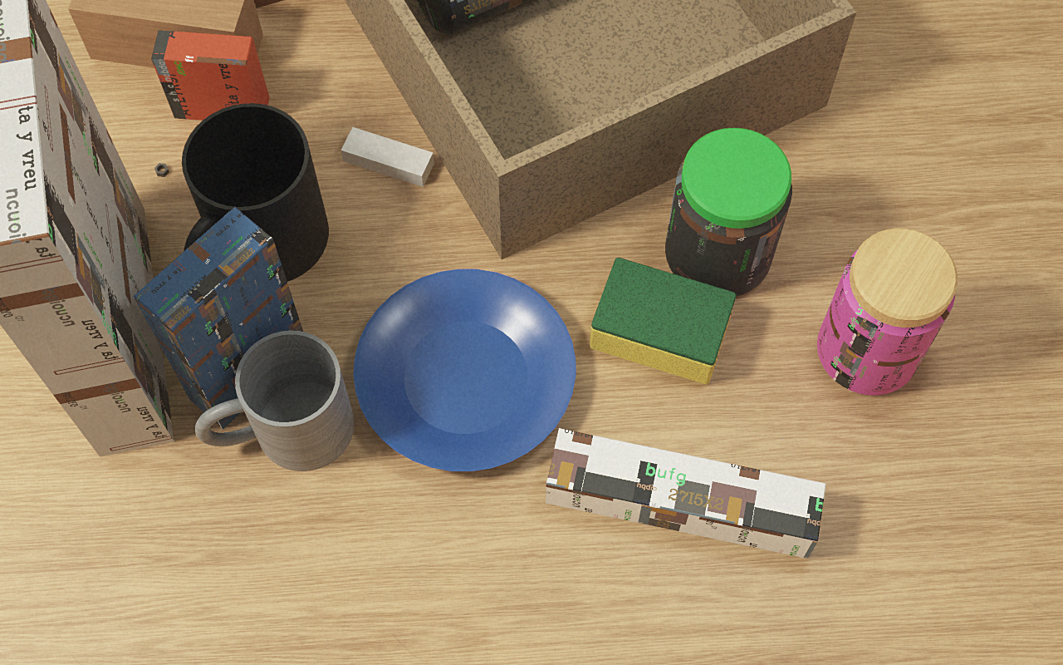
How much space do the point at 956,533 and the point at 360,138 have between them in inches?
21.28

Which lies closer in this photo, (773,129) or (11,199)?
(11,199)

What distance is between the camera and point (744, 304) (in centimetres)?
109.3

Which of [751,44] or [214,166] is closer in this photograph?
[214,166]

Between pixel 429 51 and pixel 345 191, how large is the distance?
0.485 feet

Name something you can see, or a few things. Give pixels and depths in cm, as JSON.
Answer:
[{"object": "block", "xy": [388, 156], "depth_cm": 113.2}, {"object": "box", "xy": [218, 307], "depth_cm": 92.8}]

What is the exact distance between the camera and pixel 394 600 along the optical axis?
99.3cm

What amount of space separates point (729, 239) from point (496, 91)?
27.0cm

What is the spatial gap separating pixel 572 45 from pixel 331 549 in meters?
0.467

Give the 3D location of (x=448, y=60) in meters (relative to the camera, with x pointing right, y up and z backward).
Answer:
(-0.069, 0.225, -1.189)

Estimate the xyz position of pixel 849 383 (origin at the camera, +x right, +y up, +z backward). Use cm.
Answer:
(23.2, -3.7, -104.7)

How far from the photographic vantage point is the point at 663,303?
104.8cm

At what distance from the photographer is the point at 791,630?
984 millimetres

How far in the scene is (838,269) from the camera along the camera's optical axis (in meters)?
1.106

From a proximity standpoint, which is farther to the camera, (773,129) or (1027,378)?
(773,129)

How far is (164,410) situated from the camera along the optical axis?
1.032 meters

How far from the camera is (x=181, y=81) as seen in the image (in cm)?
111.9

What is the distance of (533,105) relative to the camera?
1169mm
